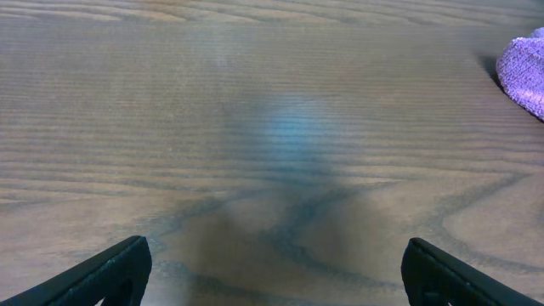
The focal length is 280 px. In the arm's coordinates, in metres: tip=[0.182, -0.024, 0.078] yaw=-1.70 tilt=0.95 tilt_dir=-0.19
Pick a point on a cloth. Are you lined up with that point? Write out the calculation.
Cloth: pixel (520, 63)
Spot straight below the gripper: (259, 273)
Error right in the picture ≈ 0.239 m
Error up in the picture ≈ 0.181 m
Picture right, in the arm's axes = (cos(yaw), sin(yaw)) = (cos(-1.70), sin(-1.70)) = (-0.129, -0.992)
Picture up, in the arm's axes = (-sin(yaw), cos(yaw)) = (0.992, -0.129)
Move = error right × picture right + error up × picture up = 0.239 × (-0.129, -0.992) + 0.181 × (0.992, -0.129) = (0.149, -0.260) m
New position = tip + move = (0.182, -0.024) + (0.149, -0.260) = (0.331, -0.284) m
Distance to move = √(0.149² + (-0.260)²) = 0.300 m
Lined up (within 0.02 m)? 0.300 ≥ 0.02, so no
